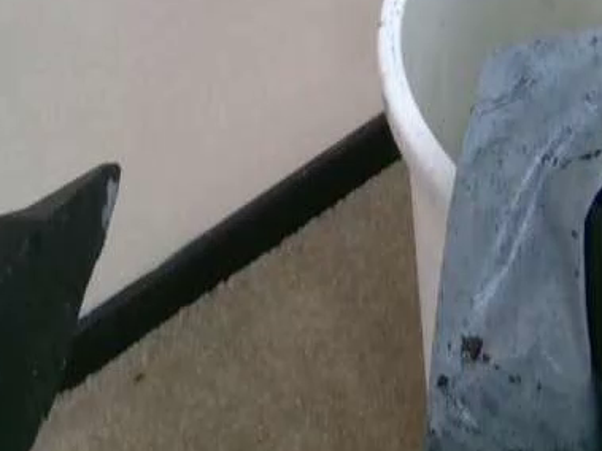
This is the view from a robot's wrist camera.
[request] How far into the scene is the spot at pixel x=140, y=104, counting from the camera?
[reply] Around 395 millimeters
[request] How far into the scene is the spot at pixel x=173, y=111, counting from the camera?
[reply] Around 414 millimeters
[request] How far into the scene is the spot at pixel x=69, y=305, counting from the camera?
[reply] Around 101 millimeters
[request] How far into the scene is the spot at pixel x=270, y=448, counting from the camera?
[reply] Around 428 millimeters
